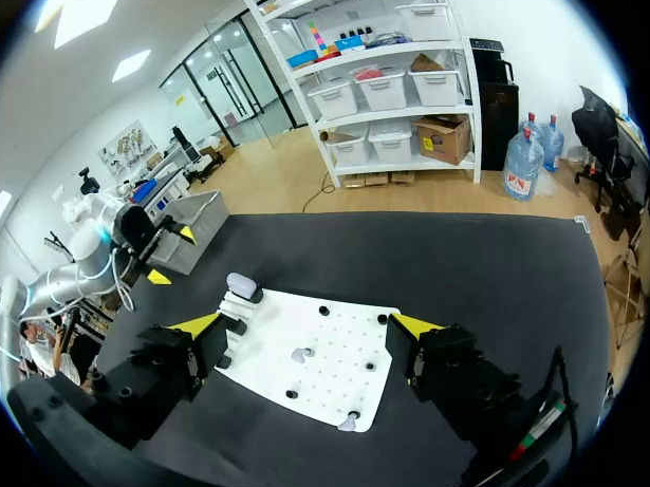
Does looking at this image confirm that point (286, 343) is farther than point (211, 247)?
No

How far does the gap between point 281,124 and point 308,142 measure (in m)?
1.083

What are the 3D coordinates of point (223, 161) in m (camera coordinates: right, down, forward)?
(-1.838, -1.506, 3.585)

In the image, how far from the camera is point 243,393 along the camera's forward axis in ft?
0.810

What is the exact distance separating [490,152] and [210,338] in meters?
1.875

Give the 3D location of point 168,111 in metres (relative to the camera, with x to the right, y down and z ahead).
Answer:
(-3.180, -2.723, 3.146)

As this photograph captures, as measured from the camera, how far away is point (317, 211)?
171.1cm

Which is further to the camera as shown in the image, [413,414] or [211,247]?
[211,247]

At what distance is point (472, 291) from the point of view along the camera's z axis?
24.0cm

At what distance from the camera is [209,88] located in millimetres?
2980

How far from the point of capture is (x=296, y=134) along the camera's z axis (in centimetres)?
309.3

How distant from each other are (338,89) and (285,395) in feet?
4.841

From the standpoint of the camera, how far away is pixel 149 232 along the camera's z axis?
0.341 metres

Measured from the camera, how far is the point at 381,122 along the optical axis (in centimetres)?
149.5

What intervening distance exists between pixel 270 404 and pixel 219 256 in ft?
1.157

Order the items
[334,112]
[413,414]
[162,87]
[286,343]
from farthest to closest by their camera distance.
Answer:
[162,87], [334,112], [286,343], [413,414]

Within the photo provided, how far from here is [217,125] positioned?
3.626 metres

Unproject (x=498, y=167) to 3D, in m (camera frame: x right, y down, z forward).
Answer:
(1.360, -0.577, 1.276)

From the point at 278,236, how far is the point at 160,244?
536 millimetres

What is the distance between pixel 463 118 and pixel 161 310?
5.957 ft

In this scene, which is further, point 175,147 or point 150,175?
point 175,147

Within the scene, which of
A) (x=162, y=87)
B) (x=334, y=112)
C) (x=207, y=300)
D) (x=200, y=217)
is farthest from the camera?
(x=162, y=87)

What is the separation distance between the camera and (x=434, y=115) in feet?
3.993
